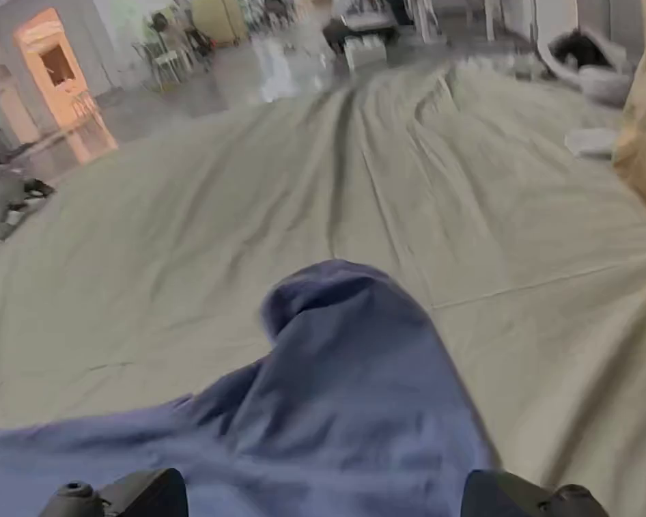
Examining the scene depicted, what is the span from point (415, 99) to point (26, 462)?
0.793 m

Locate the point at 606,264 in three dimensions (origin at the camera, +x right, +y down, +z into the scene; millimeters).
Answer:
(256, -3, 293)

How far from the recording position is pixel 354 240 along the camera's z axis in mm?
397

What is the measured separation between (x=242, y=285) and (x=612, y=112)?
0.645 m

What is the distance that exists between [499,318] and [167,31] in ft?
21.777

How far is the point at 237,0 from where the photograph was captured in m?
5.400

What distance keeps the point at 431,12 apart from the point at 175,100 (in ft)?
9.618

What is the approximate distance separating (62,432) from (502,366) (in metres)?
0.386

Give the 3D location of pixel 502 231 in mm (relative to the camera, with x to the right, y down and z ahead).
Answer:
(175, -30, 356)

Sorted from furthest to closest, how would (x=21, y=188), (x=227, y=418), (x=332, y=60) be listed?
1. (x=332, y=60)
2. (x=21, y=188)
3. (x=227, y=418)

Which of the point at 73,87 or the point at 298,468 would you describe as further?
the point at 73,87

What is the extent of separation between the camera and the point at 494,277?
0.315 meters

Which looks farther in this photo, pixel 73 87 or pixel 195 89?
pixel 73 87

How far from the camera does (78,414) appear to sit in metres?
0.301

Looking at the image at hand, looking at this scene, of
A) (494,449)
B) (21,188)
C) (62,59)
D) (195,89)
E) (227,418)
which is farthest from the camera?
(62,59)

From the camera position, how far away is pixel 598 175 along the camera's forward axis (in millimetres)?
392

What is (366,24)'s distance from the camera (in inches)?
127.90

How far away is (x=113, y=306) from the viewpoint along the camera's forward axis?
416 millimetres

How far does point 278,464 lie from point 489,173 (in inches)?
15.46

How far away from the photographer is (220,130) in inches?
32.70

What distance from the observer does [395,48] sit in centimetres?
324.8

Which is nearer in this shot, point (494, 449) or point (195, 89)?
point (494, 449)

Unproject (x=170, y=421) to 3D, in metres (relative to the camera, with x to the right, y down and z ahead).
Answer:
(-0.122, 0.126, 0.274)
